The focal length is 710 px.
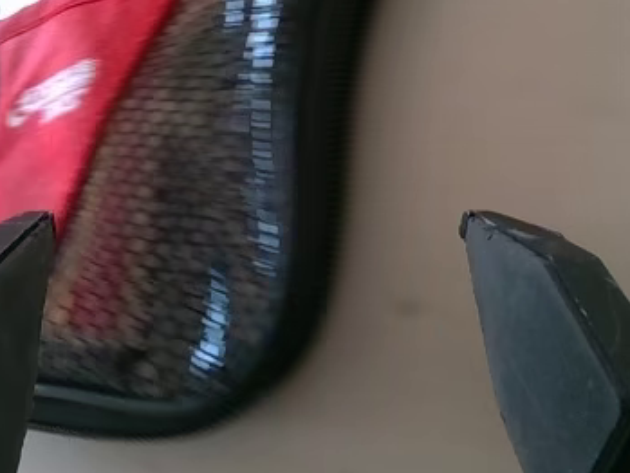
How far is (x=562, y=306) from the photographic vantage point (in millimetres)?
95

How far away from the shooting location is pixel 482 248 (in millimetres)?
120

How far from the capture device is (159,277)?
160 mm

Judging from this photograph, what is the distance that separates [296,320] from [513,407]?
0.173 feet

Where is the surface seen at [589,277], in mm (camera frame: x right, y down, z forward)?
(35, 5, 99)

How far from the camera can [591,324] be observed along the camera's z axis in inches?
3.59

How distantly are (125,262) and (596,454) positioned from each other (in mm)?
110

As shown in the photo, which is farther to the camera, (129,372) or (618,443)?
(129,372)

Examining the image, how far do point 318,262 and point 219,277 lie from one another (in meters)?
0.02

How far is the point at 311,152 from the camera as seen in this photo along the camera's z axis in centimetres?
15.5

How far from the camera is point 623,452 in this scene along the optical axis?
84 mm

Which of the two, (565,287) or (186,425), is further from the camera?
(186,425)

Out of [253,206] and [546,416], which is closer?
[546,416]

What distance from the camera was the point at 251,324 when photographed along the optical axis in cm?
14.8

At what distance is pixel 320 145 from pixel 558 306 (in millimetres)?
74

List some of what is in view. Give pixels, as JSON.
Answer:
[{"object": "mesh pocket", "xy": [192, 213]}]

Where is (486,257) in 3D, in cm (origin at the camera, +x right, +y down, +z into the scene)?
(2.7, 0.3, 11.9)

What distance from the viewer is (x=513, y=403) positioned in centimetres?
10.8
